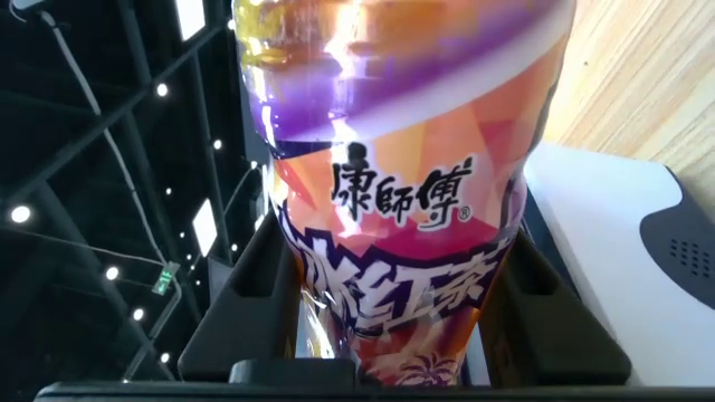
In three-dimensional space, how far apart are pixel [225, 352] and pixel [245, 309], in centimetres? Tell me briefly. 1 centimeter or so.
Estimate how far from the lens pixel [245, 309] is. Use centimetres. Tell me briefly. 8 centimeters from the camera.
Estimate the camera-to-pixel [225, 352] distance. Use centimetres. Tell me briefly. It's 7 centimeters away.
